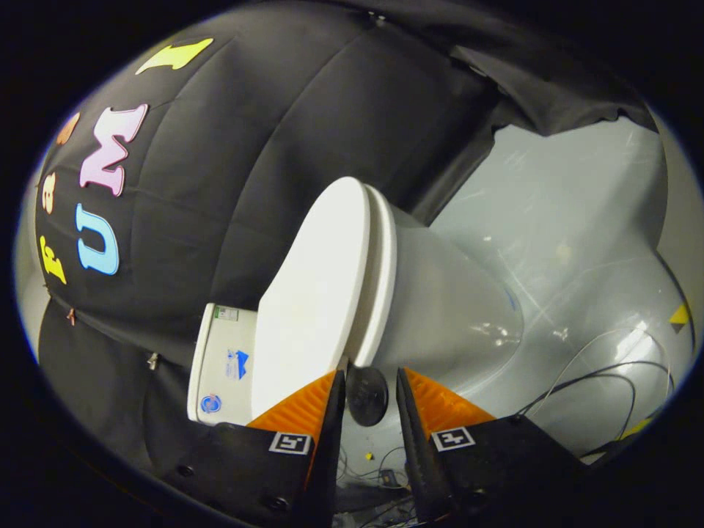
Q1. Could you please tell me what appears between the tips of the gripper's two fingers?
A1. A dark, round object

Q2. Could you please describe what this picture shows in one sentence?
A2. A wide-angle view past a gripper with orange and black fingers shows a white toilet on a grey floor, in front of black cloth decorated with colourful letters.

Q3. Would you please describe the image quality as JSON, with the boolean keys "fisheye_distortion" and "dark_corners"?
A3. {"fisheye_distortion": true, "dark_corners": true}

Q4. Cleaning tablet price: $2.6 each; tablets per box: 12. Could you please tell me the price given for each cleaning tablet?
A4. $2.6

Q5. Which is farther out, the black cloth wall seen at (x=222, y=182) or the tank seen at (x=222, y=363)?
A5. the black cloth wall

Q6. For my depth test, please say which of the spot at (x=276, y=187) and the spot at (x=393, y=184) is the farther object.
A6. the spot at (x=393, y=184)

